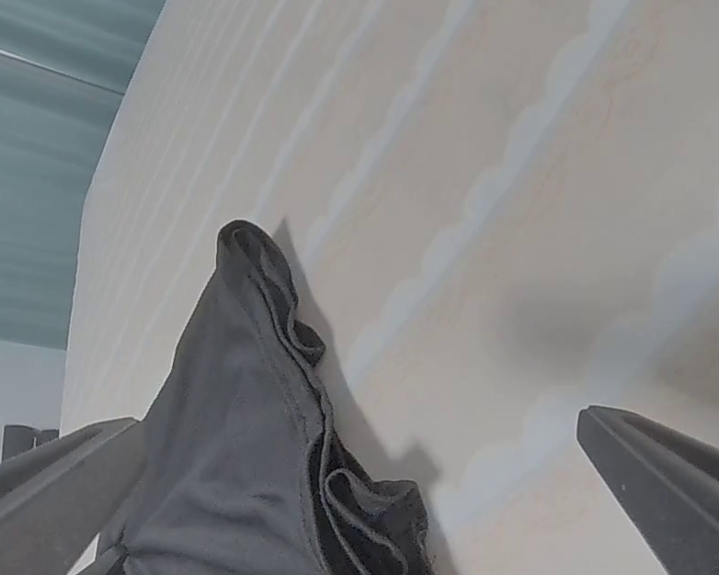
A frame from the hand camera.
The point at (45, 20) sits 1.225 meters from the camera.
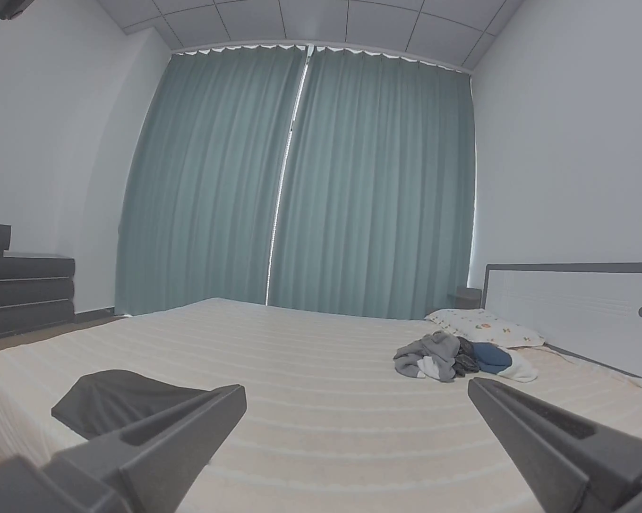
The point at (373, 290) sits 1.909 meters from the camera.
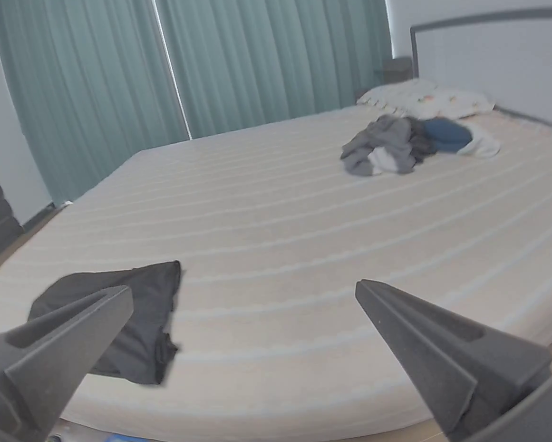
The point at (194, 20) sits 1.253 meters from the camera.
